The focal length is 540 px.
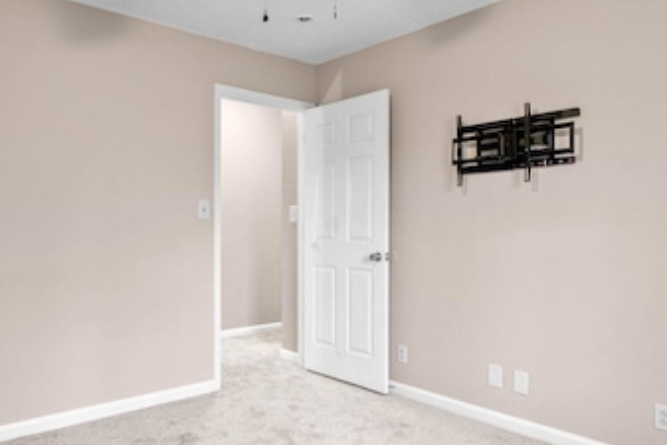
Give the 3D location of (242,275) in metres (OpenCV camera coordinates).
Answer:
(-1.03, 0.59, 5.93)

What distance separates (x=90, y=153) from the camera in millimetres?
3163

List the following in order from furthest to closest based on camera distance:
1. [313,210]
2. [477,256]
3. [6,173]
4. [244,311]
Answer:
[244,311], [313,210], [477,256], [6,173]

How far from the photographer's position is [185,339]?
3617 mm

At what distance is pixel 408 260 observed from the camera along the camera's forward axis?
380cm

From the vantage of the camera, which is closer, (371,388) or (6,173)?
(6,173)

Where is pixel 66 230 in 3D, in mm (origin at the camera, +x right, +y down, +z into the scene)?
(-1583, 48, 3062)

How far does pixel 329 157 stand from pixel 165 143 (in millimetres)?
1273

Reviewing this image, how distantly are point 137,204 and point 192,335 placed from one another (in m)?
0.98

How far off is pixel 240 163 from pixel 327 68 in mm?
1941

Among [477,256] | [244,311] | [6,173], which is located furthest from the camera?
[244,311]

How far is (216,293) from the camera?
380 centimetres

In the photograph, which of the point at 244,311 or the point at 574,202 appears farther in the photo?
the point at 244,311

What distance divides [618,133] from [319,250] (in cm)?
218

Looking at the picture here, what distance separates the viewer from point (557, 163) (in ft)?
10.0

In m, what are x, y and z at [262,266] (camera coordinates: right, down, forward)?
(-0.83, 0.49, 6.08)

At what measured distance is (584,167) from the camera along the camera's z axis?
2.97m

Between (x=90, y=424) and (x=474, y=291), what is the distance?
7.97 ft

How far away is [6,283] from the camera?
2829mm

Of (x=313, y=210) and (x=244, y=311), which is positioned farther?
(x=244, y=311)

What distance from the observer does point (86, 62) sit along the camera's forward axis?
3154mm

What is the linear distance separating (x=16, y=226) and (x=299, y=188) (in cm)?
217

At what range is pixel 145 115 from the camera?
3.43 m
